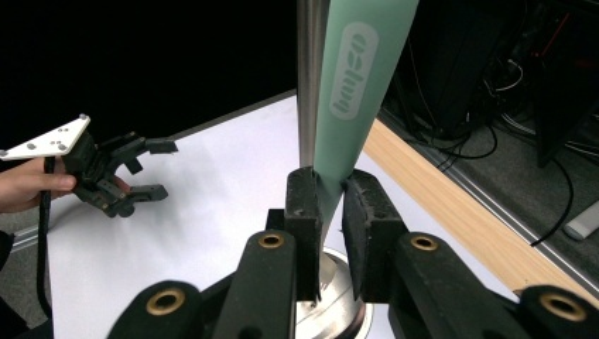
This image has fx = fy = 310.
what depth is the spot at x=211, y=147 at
The depth of the spot at x=211, y=147 is 0.58m.
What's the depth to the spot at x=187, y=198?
Looking through the camera, the spot at x=187, y=198 is about 0.50m away.
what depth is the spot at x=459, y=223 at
The photo places the spot at x=459, y=223 at a depth of 0.47m.
